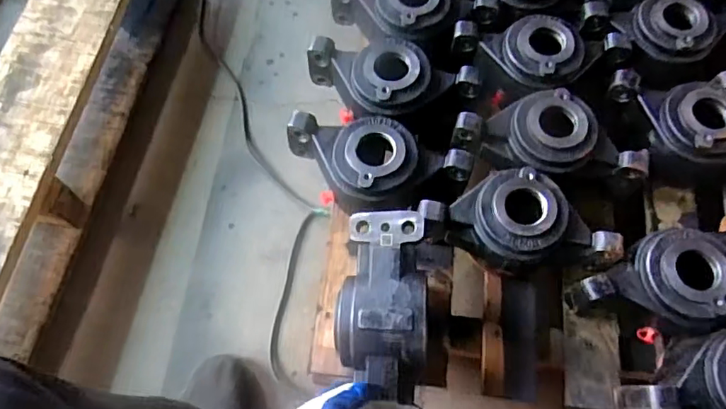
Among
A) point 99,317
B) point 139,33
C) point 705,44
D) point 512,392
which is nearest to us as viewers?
point 512,392

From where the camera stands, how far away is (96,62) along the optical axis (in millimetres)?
799

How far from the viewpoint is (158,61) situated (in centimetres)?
92.5

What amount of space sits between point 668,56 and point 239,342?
0.686 m

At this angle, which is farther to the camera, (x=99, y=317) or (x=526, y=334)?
(x=99, y=317)

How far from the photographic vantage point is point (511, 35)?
70.9 centimetres

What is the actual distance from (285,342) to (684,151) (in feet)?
1.868

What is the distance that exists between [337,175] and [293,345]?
263 mm

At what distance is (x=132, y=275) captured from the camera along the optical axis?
0.811m

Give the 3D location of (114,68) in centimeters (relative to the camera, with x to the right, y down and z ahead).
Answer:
(-41.4, -22.6, 90.6)

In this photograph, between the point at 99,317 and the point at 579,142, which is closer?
the point at 579,142

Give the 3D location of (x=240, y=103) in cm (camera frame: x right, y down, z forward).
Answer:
(-20.3, -16.7, 90.3)

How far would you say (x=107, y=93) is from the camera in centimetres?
88.5

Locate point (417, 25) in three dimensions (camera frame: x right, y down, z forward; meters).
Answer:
(0.072, -0.233, 0.711)

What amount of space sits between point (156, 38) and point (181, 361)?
0.560 m

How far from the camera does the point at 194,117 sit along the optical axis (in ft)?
2.933

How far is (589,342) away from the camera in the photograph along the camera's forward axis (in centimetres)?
65.0

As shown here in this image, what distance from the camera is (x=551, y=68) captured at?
2.234 feet

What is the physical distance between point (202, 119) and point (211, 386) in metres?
0.427

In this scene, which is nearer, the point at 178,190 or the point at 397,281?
the point at 397,281

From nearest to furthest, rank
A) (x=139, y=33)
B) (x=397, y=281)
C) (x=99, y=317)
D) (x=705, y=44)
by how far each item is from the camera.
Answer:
(x=397, y=281), (x=705, y=44), (x=99, y=317), (x=139, y=33)

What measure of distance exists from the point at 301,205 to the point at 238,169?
121mm

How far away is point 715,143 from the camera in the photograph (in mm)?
642
